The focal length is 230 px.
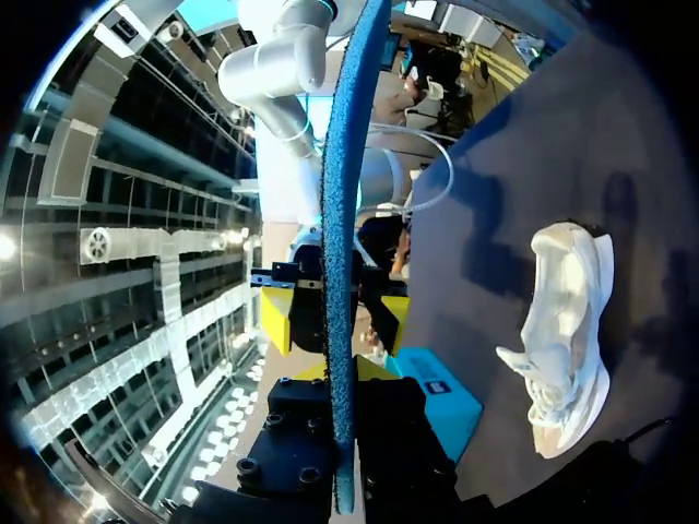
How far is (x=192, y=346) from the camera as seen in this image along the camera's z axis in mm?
5486

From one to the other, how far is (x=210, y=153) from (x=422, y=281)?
7068 mm

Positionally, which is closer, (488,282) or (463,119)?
(488,282)

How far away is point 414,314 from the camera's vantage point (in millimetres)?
879

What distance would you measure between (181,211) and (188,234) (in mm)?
819

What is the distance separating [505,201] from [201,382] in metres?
7.954

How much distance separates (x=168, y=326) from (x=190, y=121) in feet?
17.358

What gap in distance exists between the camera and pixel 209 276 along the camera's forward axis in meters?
6.372

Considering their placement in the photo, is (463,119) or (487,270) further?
(463,119)

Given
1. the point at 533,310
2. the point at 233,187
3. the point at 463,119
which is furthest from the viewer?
the point at 233,187

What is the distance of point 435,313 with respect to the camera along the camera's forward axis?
687mm

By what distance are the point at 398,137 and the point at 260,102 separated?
199.4 cm

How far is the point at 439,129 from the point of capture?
70.88 inches

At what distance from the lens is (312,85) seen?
28.8cm

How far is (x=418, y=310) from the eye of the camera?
33.21 inches

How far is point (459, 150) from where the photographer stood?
54.2 centimetres

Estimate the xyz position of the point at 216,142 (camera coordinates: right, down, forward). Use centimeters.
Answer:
(-395.7, -380.1, 543.7)

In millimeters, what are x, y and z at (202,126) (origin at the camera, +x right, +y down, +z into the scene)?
(-4053, -3970, 4618)

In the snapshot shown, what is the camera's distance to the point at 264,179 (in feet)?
5.938

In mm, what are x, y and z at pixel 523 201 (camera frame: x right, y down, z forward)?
(315, -119, 312)

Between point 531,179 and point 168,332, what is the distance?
6315 mm

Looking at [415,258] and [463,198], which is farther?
[415,258]

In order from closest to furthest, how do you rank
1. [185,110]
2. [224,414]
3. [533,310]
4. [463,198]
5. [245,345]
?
1. [533,310]
2. [463,198]
3. [185,110]
4. [224,414]
5. [245,345]
